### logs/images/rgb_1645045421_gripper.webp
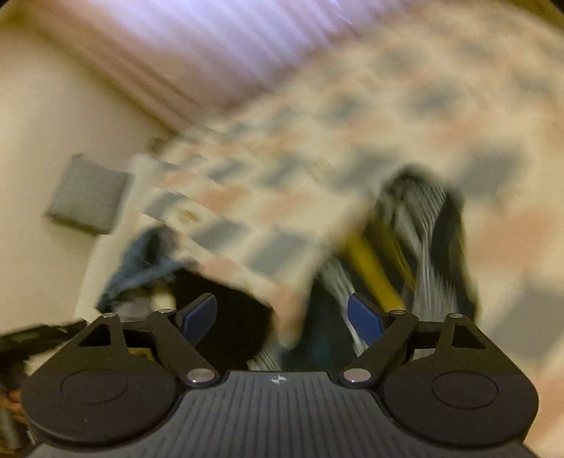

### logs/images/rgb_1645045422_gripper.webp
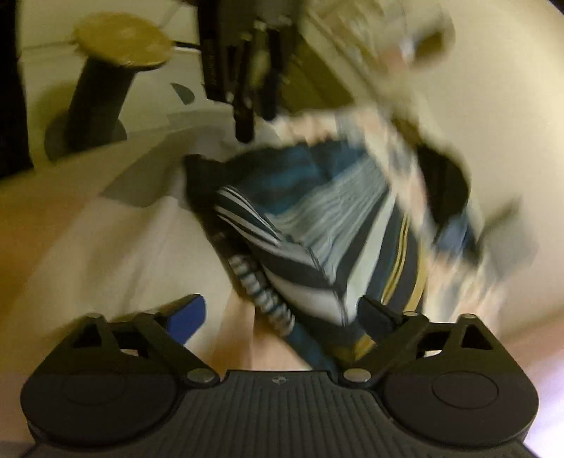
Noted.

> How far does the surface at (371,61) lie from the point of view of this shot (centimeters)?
121.7 cm
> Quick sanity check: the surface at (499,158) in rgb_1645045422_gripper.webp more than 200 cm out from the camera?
nope
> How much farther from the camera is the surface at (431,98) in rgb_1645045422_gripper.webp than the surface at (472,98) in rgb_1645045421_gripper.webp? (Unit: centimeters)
76.4 cm
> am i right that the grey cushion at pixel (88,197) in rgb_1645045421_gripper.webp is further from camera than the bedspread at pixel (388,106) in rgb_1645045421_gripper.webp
yep
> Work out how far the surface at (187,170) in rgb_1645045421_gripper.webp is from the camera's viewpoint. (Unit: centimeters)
97.5 cm
